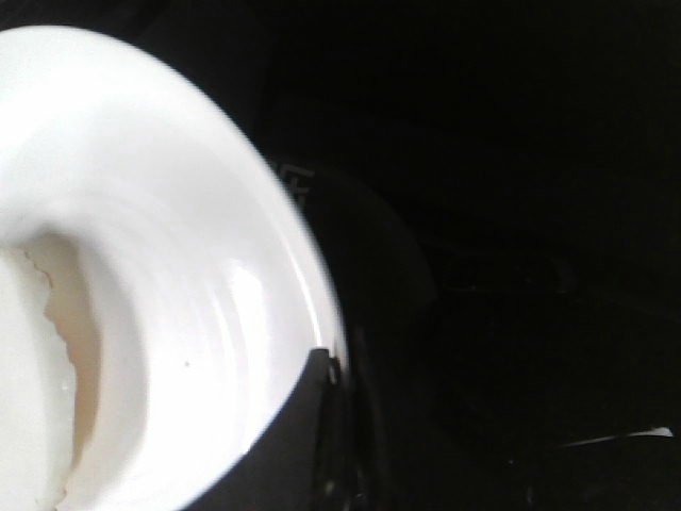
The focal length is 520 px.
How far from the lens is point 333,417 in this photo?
0.08 meters

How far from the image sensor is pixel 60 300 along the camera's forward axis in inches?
6.05

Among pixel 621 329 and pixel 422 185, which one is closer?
pixel 621 329

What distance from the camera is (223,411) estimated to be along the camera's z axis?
0.14 m

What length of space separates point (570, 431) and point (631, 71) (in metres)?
0.11

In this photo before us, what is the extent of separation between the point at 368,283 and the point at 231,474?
104 millimetres

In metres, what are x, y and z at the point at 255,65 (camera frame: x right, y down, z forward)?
(-0.031, -0.068, 0.203)

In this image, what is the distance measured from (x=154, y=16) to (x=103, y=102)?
0.339 ft

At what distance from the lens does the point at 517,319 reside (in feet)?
0.55

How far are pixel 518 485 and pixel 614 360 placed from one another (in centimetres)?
4.8

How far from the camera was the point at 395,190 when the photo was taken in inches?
7.14

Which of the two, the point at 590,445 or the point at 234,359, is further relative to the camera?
the point at 590,445

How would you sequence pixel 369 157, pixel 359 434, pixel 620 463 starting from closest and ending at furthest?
pixel 359 434
pixel 620 463
pixel 369 157

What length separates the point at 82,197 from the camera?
0.15 metres

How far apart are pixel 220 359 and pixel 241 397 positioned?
1.1cm

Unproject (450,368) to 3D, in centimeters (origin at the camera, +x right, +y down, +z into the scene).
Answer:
(3.7, 4.1, 17.2)

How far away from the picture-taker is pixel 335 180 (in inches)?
6.77

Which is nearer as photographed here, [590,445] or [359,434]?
[359,434]

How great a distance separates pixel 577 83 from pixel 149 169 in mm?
131

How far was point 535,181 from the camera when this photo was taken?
168mm

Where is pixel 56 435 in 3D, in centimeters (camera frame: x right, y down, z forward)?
(-7.8, 5.4, 14.7)

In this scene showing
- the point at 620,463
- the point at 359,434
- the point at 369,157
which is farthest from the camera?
the point at 369,157

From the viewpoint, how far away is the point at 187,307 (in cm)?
13.4
